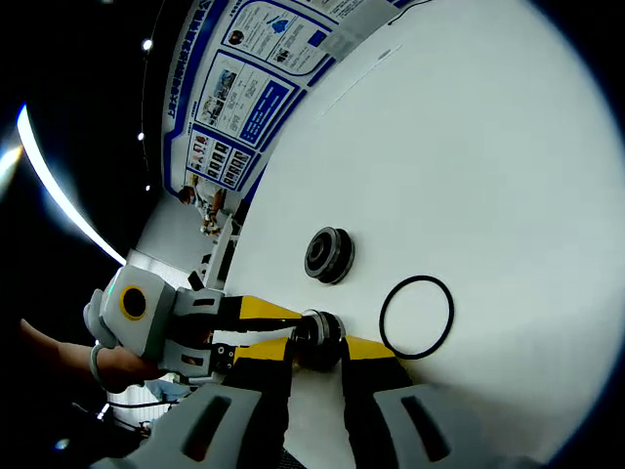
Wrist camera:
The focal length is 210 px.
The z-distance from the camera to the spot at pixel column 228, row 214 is 225.0 cm.
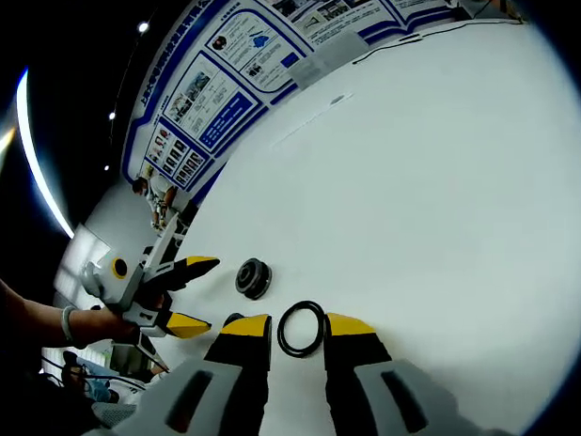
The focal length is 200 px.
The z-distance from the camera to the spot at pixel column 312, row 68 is 79.0 cm.
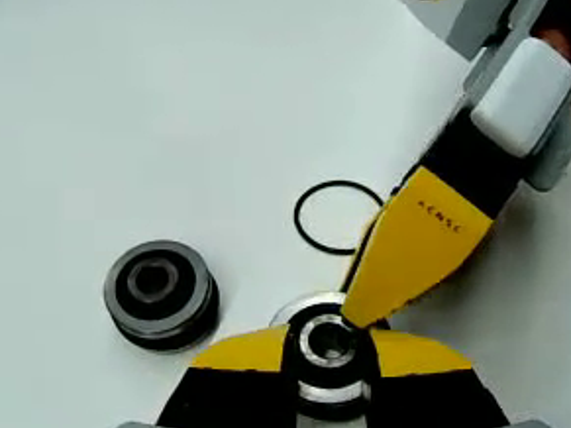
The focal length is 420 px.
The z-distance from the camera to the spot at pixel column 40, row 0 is 47.8 cm.
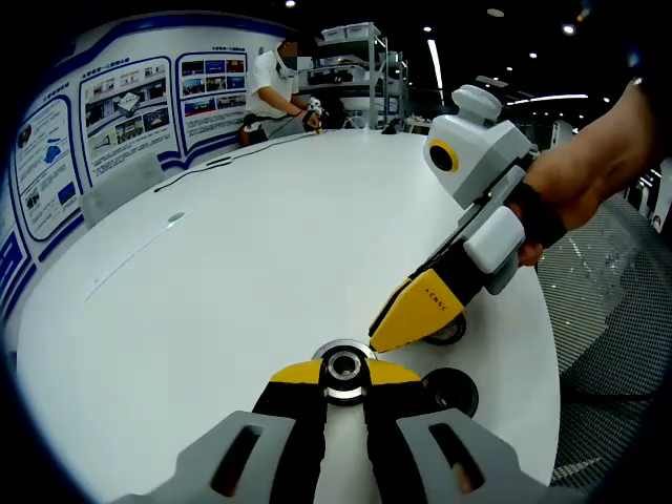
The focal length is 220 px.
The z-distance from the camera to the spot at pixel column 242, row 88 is 182.2 cm.
